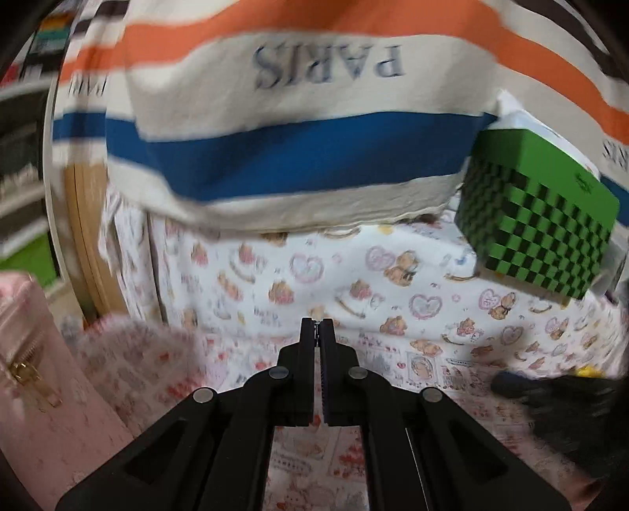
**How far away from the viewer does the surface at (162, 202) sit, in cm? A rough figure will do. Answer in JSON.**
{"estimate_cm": 24}

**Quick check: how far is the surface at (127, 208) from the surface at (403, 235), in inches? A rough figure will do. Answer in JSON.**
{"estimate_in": 14}

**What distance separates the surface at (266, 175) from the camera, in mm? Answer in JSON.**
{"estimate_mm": 188}

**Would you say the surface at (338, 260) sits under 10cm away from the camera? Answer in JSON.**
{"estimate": false}

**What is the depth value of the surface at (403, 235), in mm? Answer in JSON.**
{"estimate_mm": 217}

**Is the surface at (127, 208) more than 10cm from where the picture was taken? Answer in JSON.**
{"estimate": true}

